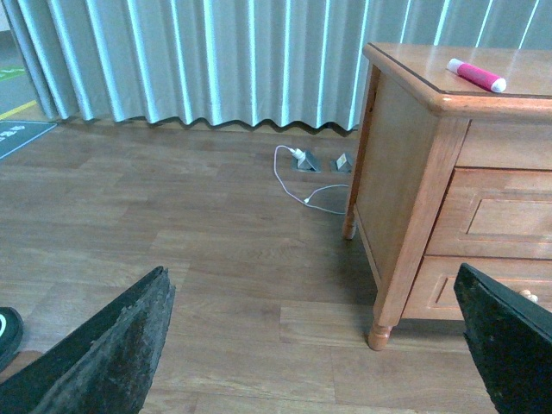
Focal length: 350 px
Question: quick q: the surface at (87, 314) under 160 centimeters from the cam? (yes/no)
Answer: Yes.

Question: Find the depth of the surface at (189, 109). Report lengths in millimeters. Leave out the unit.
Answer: 1624

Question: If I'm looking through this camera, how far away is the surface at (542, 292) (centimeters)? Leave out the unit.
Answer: 56.9

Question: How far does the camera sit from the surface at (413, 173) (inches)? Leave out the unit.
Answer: 18.9

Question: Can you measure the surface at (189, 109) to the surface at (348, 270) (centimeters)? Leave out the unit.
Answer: 113.5

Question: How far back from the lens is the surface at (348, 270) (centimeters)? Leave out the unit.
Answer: 89.5

